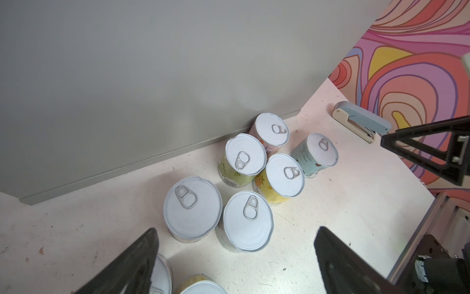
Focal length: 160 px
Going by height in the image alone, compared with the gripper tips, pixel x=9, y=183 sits higher.
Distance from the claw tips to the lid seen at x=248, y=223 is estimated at 143 mm.
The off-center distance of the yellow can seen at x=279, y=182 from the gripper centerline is 74 mm to the right.
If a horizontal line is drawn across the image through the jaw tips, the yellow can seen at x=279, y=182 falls above it.
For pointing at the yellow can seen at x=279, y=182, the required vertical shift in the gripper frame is down.
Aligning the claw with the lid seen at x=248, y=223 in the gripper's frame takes 19 mm to the right and 105 mm down.
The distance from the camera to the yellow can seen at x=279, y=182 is 273 mm.
